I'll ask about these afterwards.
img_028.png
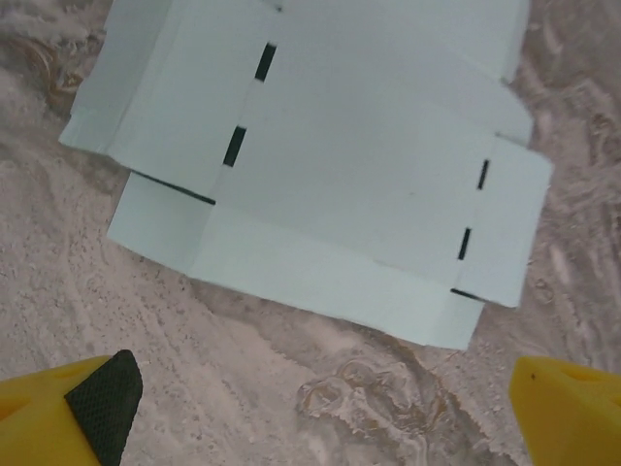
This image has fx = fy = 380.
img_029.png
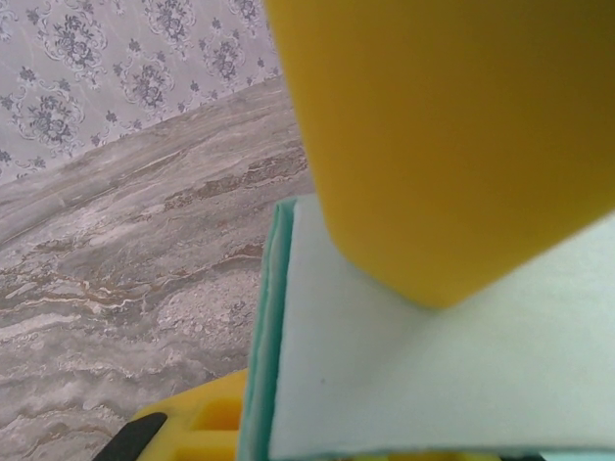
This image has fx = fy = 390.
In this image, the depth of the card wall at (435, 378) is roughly 54 millimetres.
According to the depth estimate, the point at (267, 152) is 337 millimetres from the camera.
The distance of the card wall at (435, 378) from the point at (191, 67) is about 533 millimetres.
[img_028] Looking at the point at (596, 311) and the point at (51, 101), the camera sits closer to the point at (51, 101).
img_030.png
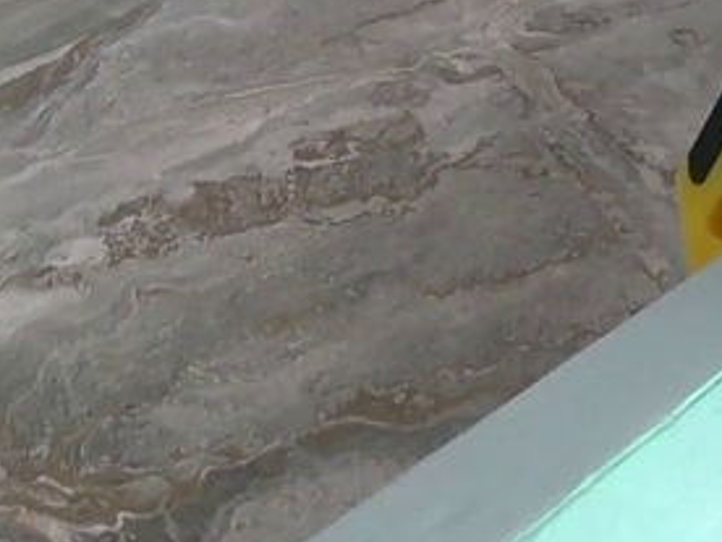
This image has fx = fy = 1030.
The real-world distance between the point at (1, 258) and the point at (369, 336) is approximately 110 millimetres.
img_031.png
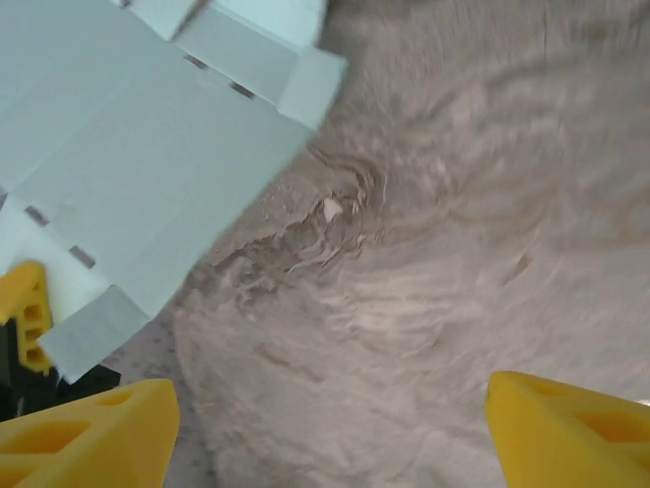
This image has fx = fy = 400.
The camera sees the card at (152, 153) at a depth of 244 millimetres.
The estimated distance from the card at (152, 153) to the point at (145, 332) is 577 millimetres.
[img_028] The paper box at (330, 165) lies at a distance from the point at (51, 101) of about 138 millimetres.
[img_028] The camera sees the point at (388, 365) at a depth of 235 millimetres.
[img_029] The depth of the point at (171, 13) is 464 millimetres.
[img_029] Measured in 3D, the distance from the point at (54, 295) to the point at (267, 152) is 192 millimetres.
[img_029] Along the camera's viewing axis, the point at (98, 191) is 325 millimetres out.
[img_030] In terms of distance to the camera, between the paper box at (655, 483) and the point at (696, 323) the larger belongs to the point at (696, 323).
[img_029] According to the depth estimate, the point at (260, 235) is 235 millimetres from the camera.
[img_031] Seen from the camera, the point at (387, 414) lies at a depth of 311 millimetres.
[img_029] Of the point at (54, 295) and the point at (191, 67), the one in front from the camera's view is the point at (54, 295).
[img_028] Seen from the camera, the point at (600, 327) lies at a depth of 304 millimetres.
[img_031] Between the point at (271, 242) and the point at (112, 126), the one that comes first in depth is the point at (112, 126).
